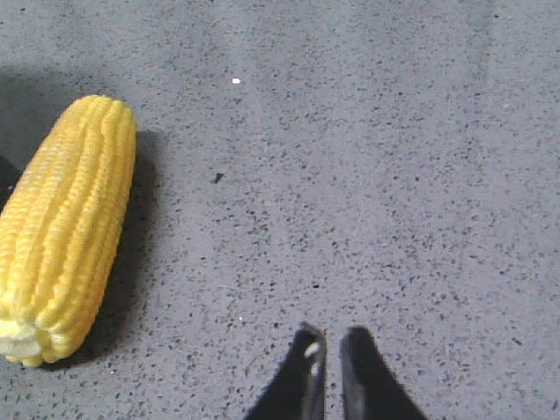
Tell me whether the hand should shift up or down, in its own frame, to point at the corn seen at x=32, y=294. down
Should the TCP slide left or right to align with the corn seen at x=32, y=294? left
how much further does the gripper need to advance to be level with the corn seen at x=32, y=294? 9.1 cm
